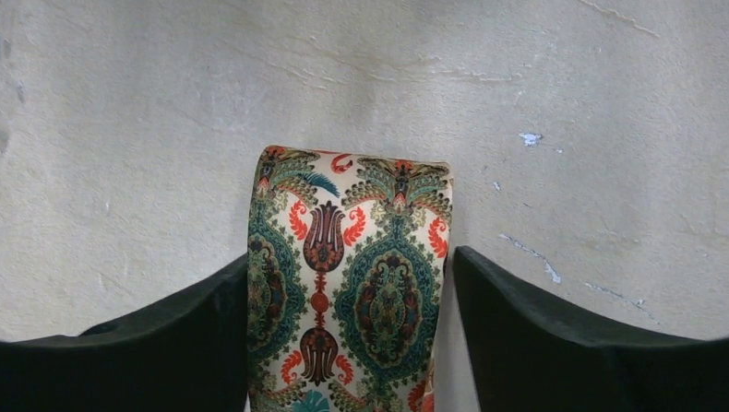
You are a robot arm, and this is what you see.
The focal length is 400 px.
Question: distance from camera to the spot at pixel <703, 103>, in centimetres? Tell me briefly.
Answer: The camera sees the spot at pixel <703, 103> at a depth of 16 cm.

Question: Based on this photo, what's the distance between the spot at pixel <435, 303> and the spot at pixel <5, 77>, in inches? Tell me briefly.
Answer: Between the spot at pixel <435, 303> and the spot at pixel <5, 77>, the distance is 7 in.

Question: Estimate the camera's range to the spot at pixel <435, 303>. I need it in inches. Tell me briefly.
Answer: Measured from the camera, the spot at pixel <435, 303> is 4 in away.

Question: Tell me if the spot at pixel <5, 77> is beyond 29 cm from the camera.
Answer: Nope

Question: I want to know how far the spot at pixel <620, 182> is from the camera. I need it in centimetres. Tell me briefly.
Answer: The distance between the lens and the spot at pixel <620, 182> is 16 cm.

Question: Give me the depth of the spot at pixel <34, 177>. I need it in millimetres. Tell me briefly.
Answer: Measured from the camera, the spot at pixel <34, 177> is 157 mm away.

